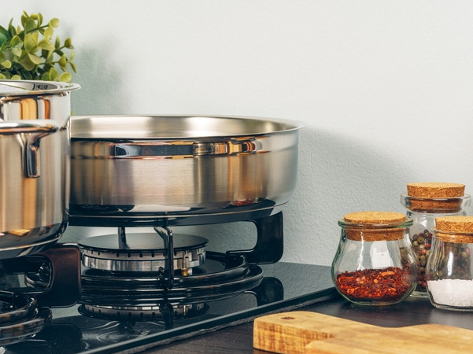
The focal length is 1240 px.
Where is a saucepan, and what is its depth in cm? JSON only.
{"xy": [180, 167], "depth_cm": 115.4}
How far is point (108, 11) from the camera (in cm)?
152.7
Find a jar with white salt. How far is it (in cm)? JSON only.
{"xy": [464, 264], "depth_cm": 114.7}
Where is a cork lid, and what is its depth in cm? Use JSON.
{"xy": [375, 225], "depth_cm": 115.8}
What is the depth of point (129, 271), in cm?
124.2
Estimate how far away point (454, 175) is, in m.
1.273
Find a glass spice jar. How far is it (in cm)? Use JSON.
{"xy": [426, 215], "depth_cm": 121.4}
